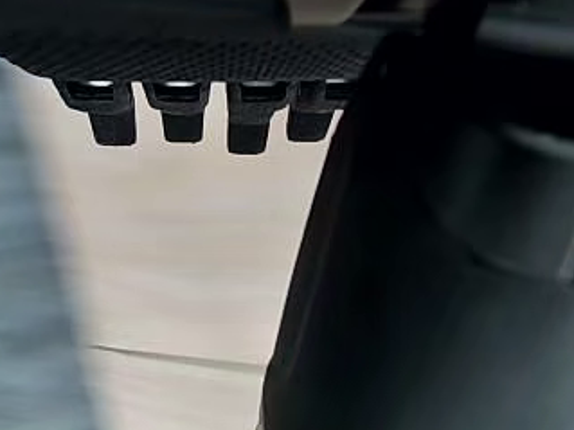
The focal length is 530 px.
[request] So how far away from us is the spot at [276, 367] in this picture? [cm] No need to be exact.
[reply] 7cm.
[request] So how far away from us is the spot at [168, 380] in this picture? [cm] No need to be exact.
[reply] 49cm.
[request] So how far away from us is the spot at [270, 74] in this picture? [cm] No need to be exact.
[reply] 7cm.
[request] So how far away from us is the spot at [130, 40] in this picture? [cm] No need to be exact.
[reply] 6cm.
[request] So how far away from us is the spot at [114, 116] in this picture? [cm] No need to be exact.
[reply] 13cm.
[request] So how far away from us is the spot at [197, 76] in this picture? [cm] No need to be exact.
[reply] 8cm.
